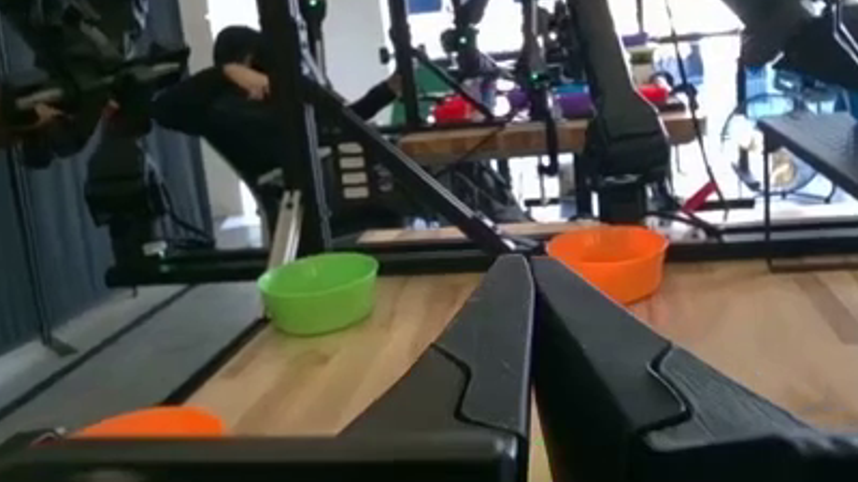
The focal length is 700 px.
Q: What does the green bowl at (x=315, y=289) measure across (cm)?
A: My estimate is 10.9cm.
